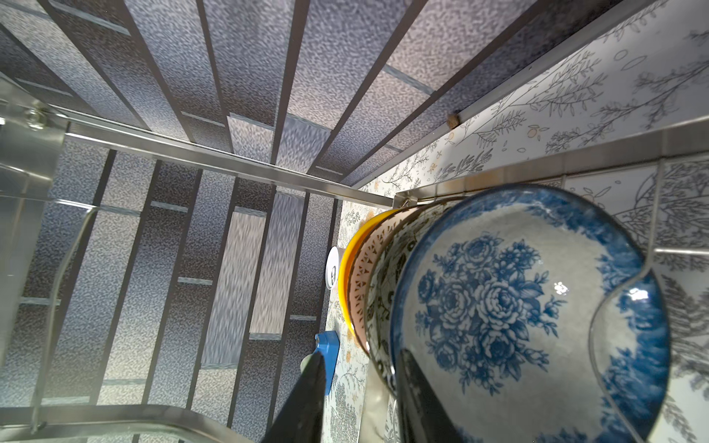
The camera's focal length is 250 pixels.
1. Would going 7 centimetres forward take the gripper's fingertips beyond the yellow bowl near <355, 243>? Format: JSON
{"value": false}
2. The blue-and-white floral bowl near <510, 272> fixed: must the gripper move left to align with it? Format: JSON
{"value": false}
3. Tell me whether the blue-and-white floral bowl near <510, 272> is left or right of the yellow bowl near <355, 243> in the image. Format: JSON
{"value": "right"}
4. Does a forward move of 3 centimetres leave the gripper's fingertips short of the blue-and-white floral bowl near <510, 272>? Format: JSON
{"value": true}
